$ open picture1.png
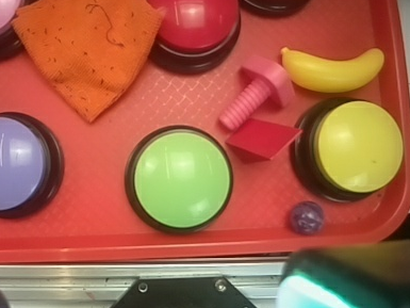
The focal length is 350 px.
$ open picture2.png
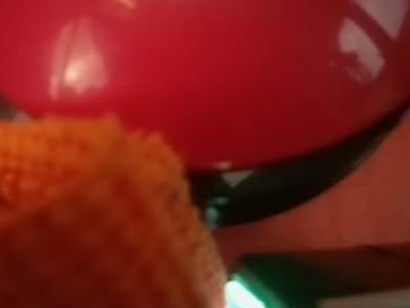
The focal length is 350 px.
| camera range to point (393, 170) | 7.4 centimetres |
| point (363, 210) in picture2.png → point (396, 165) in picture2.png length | 1.1 centimetres |
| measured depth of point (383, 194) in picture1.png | 32.0 centimetres |
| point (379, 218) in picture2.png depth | 7.3 centimetres |
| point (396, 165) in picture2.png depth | 7.4 centimetres |
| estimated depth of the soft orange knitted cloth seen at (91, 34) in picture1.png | 26.5 centimetres |
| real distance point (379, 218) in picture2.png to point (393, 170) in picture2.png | 1.0 centimetres |
